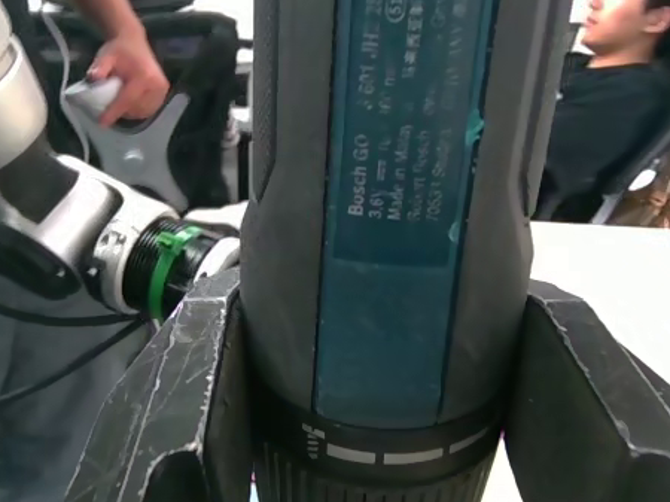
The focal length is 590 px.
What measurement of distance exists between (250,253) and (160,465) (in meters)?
0.03

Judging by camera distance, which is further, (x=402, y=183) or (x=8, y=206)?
(x=8, y=206)

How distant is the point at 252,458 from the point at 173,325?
0.082ft

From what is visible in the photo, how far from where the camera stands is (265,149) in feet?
0.21

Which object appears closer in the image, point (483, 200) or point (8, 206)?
point (483, 200)

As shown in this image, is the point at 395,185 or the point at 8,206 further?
the point at 8,206

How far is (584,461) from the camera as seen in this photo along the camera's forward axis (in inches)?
2.55

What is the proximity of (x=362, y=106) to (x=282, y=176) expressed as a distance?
0.48 inches

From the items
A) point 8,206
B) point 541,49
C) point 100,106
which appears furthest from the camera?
point 100,106

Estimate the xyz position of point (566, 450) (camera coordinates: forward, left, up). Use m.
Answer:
(0.068, -0.027, -0.023)

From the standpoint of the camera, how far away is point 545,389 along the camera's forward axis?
7.3 cm

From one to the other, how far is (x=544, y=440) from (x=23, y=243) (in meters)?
0.29

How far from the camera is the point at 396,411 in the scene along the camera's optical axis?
0.241 feet

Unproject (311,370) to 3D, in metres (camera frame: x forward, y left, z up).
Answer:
(0.072, 0.003, -0.015)

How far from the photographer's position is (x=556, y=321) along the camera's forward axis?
0.238ft

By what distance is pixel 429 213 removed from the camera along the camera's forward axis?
2.49 inches

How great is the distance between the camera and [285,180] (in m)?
0.07

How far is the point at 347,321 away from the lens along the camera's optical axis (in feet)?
0.23

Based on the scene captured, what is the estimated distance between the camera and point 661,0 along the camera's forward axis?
1.06 meters

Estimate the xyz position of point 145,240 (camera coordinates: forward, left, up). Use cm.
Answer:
(30.7, 10.0, 0.6)

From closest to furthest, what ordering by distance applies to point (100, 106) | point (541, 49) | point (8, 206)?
point (541, 49) < point (8, 206) < point (100, 106)

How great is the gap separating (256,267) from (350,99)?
24mm
